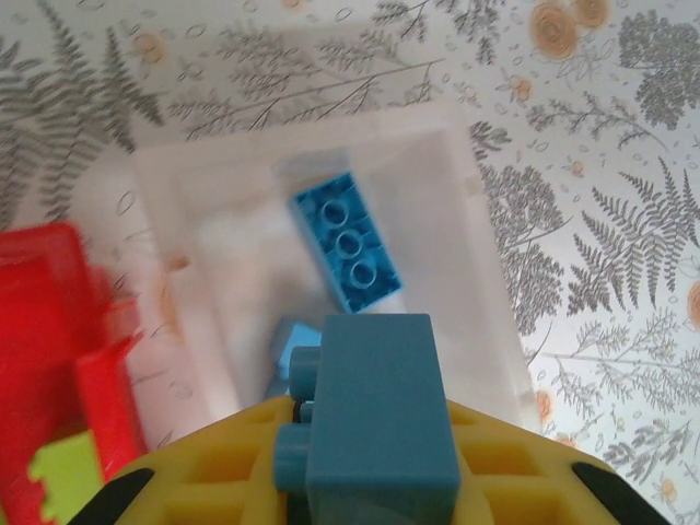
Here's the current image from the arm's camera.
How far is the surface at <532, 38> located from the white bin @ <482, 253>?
approximately 19.5 cm
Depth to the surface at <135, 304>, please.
approximately 19.4 cm
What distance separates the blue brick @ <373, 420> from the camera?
approximately 6.1 cm
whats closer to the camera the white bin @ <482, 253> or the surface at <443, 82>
the white bin @ <482, 253>
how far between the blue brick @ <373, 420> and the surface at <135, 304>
approximately 16.9 cm
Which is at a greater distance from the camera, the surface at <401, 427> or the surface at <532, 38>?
the surface at <532, 38>
